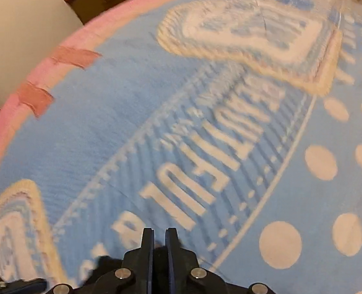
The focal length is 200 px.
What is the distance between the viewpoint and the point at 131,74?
0.258 metres

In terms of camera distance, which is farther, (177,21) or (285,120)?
(177,21)

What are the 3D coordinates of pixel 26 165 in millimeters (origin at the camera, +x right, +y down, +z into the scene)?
(-219, 17, 222)

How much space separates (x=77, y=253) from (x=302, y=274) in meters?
0.173

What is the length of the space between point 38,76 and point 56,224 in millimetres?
382

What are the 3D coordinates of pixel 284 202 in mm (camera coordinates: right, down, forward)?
(73, 35, 121)

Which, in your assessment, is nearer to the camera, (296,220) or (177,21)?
(296,220)

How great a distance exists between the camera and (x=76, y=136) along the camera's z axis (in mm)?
216

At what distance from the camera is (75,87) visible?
287mm

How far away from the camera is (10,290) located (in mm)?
95

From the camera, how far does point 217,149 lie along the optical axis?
0.158 meters

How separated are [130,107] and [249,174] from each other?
14.4cm

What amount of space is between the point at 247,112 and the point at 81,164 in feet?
0.557

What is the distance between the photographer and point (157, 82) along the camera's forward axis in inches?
9.05

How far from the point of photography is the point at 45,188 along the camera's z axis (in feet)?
0.608

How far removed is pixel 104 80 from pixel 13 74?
6.317ft

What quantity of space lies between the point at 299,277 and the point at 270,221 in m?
0.045

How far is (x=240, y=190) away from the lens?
0.441ft

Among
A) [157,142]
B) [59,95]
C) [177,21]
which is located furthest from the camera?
[177,21]

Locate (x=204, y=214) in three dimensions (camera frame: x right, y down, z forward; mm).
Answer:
(17, 45, 130)

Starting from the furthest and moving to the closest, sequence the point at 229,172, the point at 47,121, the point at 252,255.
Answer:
the point at 47,121 → the point at 229,172 → the point at 252,255

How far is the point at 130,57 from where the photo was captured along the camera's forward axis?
0.288m
